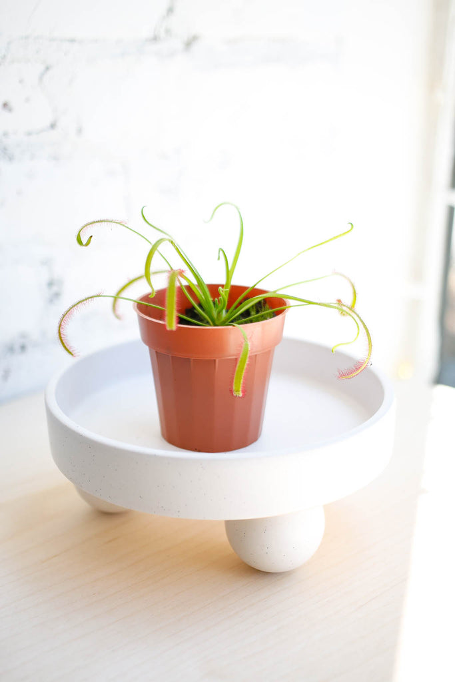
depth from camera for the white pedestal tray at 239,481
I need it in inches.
about 19 inches
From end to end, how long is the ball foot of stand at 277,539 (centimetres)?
about 5 centimetres
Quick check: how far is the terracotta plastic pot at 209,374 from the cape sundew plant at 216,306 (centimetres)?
about 5 centimetres
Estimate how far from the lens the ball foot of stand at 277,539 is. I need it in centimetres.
about 53 centimetres
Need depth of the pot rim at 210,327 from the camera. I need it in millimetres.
about 528 millimetres
